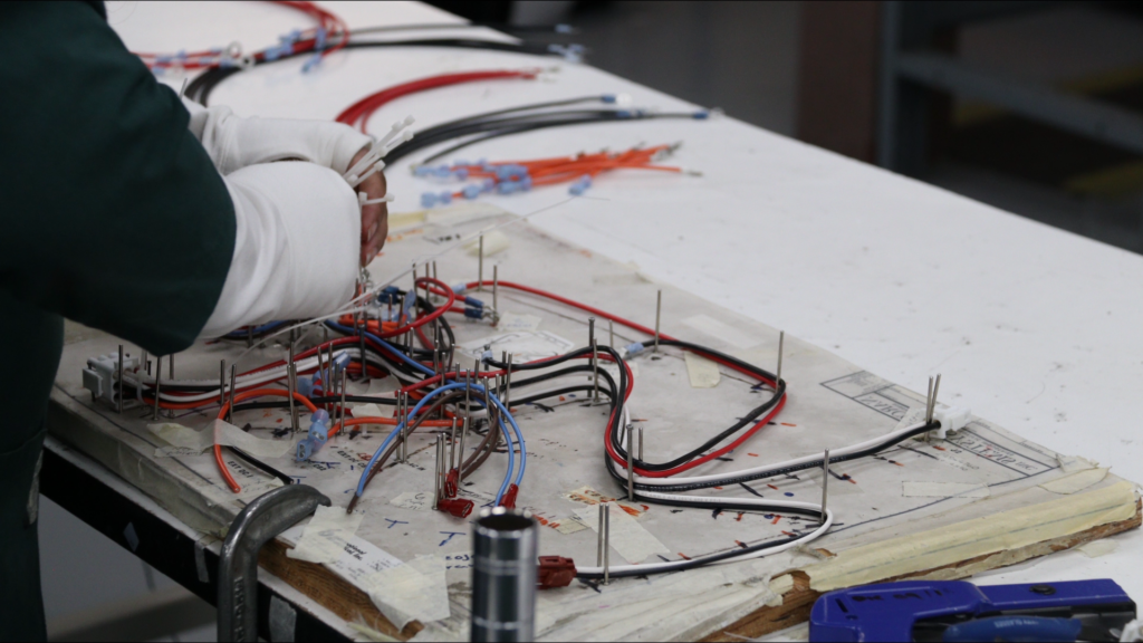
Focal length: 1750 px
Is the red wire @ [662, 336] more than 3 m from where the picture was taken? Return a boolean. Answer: false
